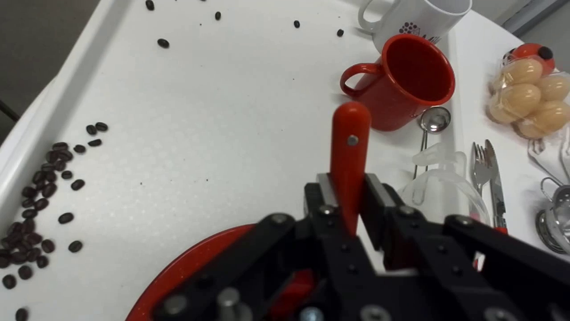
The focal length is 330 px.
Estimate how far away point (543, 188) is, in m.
0.447
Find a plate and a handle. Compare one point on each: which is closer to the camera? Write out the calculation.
Plate: at (191, 263), depth ≈ 27.3 cm
Handle: at (351, 147), depth ≈ 15.4 cm
Compare the depths: 15.4 < 27.3
Answer: handle
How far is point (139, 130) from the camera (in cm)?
32.5
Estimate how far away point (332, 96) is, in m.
0.404
